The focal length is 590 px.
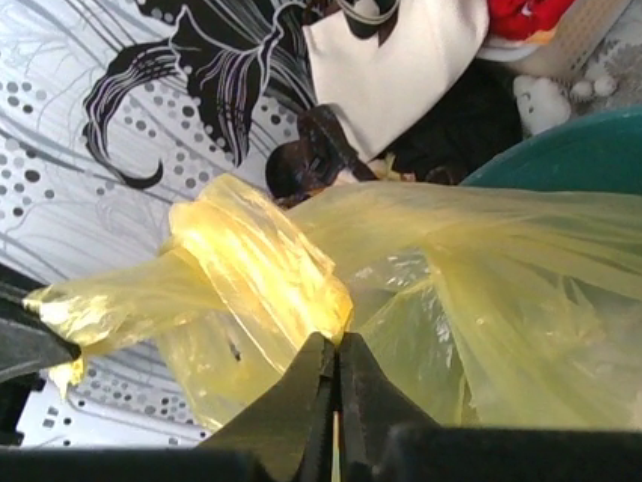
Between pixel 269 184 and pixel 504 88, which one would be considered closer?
pixel 504 88

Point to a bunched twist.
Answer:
[258,261]

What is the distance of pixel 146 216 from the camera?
2.579ft

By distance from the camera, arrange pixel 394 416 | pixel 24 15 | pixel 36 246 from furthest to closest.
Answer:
pixel 36 246 > pixel 24 15 > pixel 394 416

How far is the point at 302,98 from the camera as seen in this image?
86.6cm

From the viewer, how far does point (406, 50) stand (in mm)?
702

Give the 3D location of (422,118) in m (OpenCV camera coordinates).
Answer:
(0.122, -0.146, 0.707)

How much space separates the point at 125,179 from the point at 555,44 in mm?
530

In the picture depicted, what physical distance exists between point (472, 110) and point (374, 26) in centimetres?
17.4

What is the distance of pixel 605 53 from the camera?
0.65 meters

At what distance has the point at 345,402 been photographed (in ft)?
0.32

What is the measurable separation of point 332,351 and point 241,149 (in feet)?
2.41

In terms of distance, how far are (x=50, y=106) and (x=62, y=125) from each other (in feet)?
0.08

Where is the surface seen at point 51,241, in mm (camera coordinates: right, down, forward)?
(-332, 1, 729)

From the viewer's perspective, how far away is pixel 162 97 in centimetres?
75.9

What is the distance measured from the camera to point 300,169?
81.4 cm

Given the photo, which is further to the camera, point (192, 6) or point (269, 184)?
point (269, 184)

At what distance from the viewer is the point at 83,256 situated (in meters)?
0.75
